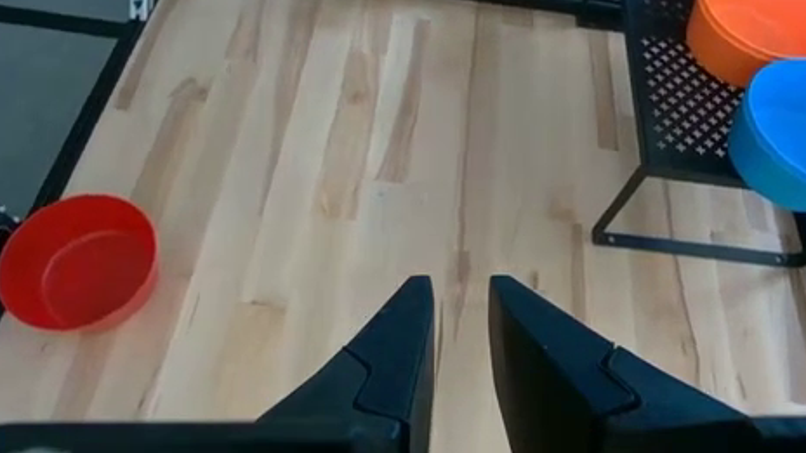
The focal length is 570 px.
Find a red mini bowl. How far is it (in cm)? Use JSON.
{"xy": [77, 264], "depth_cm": 48.5}
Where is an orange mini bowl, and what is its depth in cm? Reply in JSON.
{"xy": [766, 16], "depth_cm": 48.4}
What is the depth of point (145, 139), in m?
0.56
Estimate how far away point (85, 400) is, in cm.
43.7
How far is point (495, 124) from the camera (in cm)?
61.1
